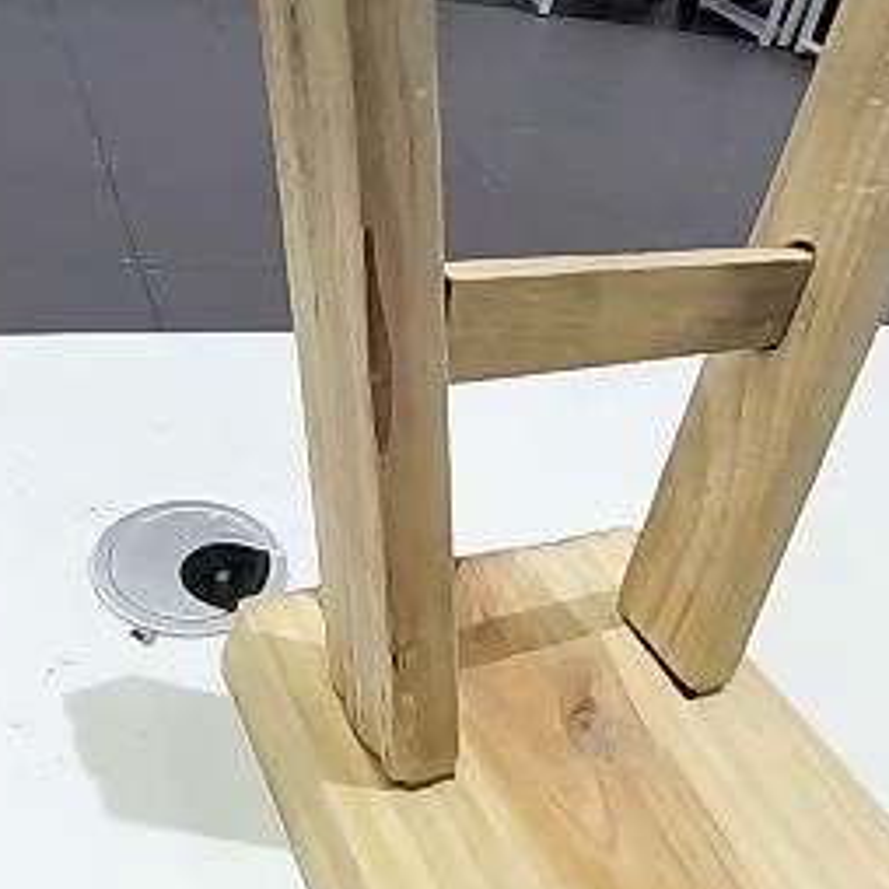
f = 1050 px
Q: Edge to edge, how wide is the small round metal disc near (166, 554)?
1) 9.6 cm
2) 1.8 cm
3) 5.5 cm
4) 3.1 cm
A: 3)
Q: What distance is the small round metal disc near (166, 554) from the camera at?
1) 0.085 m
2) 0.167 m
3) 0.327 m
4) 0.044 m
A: 3)
